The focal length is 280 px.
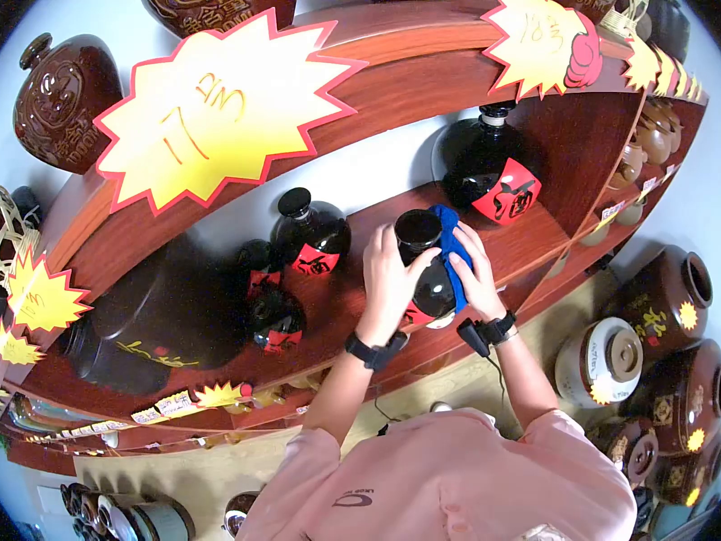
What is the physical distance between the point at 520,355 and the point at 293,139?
0.40 metres

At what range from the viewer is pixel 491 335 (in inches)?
15.52

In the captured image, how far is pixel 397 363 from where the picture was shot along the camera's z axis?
3.366 feet

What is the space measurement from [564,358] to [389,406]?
101.0cm

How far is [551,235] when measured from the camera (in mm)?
532

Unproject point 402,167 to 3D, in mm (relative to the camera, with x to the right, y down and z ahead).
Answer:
(95, -232, 589)

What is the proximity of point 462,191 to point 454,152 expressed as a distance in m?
0.08

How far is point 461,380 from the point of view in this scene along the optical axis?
1384 millimetres

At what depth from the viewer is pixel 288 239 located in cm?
50.7

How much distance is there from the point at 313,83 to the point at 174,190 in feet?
0.32

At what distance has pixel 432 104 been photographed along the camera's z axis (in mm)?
155

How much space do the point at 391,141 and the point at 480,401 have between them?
1362 millimetres

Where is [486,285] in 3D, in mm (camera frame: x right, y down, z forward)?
(184, 21, 377)

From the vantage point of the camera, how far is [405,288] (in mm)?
352

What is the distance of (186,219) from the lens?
0.16 meters

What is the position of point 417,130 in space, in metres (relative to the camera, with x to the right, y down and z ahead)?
(0.124, -0.305, 0.540)

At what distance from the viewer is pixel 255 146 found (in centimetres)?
13.3
